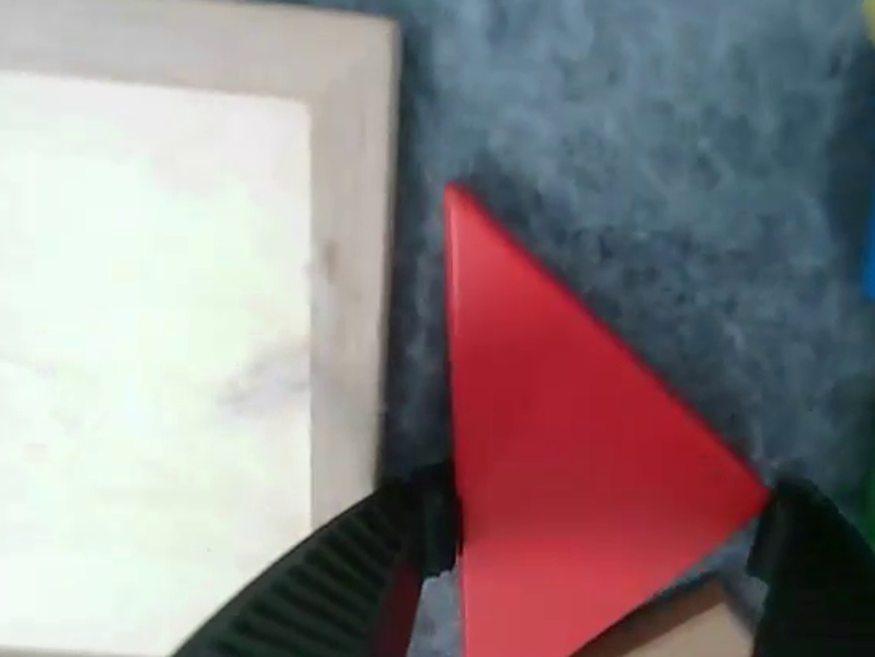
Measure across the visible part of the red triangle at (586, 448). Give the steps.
True size ≈ 4.0 cm
Endpoints: (454, 454), (723, 442)
Size in pixels = √((723 − 454)² + (454 − 442)²) = 269 px
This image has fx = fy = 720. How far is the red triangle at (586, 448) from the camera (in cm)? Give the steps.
Distance = focal length × true size ÷ size in pixels = 720 × 4.0 ÷ 269 = 10.7 cm
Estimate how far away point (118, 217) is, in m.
0.10
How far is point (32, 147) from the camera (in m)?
0.09
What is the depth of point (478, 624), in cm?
12.1
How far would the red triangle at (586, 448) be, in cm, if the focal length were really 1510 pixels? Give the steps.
Distance = focal length × true size ÷ size in pixels = 1510 × 4.0 ÷ 269 = 22.5 cm
